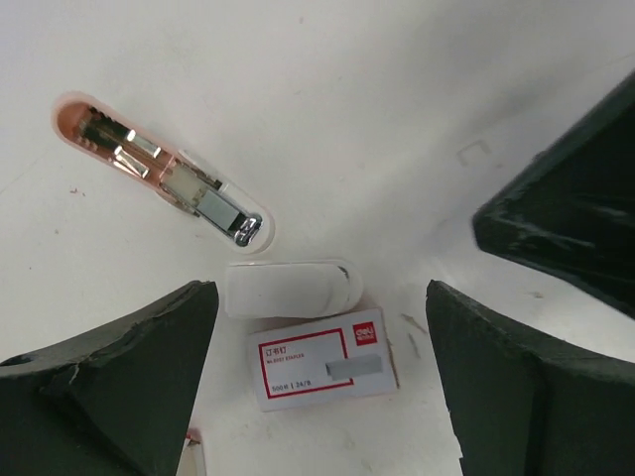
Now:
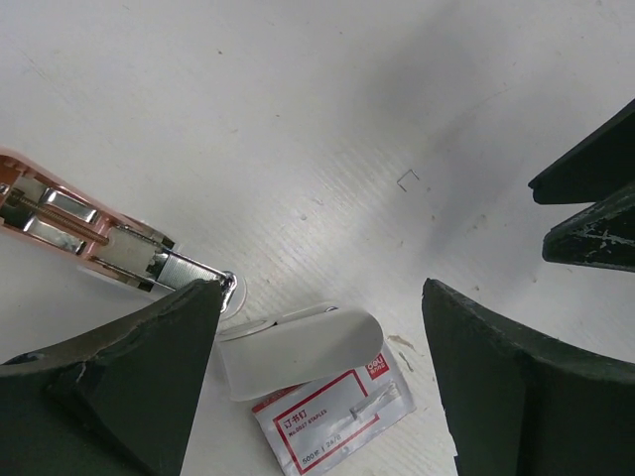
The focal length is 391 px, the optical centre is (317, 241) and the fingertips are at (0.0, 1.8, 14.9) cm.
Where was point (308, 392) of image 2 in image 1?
[293, 333]
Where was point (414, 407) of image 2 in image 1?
[398, 388]
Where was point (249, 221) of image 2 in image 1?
[293, 175]
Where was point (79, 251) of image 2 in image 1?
[146, 176]
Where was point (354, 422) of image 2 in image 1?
[327, 377]
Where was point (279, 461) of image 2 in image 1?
[253, 378]
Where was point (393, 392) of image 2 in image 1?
[375, 365]
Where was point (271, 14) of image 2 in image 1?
out of view
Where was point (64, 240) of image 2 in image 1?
[136, 167]
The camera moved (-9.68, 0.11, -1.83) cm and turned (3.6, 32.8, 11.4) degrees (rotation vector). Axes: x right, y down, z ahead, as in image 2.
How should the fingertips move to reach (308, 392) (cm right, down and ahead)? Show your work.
Same point in image 1: (293, 333)
Lens distortion: small
Corrected for the turn = (293, 333) rotated by (-3.6, -32.8, -11.4) degrees = (58, 413)
Parallax in x = 58 − 308 = -250 px
Pixels from centre = 58 − 317 = -259 px
Depth = (focal length × move right − pixels from centre × move ahead) / parallax = (391 × (-9.68) − (-259) × (-1.83)) / (-250) = (-3784.88 − 473.97) / (-250) = -4258.85 / (-250) = 17.0 cm
Right of the camera = (x − centre x) × depth / focal length = (308 − 317) × 17.0 / 391 = -0.4 cm
Down from the camera = (y − centre y) × depth / focal length = (392 − 241) × 17.0 / 391 = 6.6 cm
From the fingertips = (right, down, depth) − fingertips = (-0.4, 6.6, 17.0) − (0.0, 1.8, 14.9) = (-0.4, 4.8, 2.1) cm
Between the fingers? no
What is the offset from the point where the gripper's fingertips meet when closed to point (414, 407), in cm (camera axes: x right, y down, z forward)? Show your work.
Same point in image 1: (398, 388)
Lens distortion: small
Corrected for the turn = (398, 388) rotated by (-3.6, -32.8, -11.4) degrees = (200, 425)
Parallax in x = 200 − 414 = -214 px
Pixels from centre = 200 − 317 = -117 px
Depth = (focal length × move right − pixels from centre × move ahead) / parallax = (391 × (-9.68) − (-117) × (-1.83)) / (-214) = (-3784.88 − 214.11) / (-214) = -3998.99 / (-214) = 18.7 cm
Right of the camera = (x − centre x) × depth / focal length = (414 − 317) × 18.7 / 391 = 4.6 cm
Down from the camera = (y − centre y) × depth / focal length = (407 − 241) × 18.7 / 391 = 7.9 cm
From the fingertips = (right, down, depth) − fingertips = (4.6, 7.9, 18.7) − (0.0, 1.8, 14.9) = (4.6, 6.1, 3.8) cm
Between the fingers? no
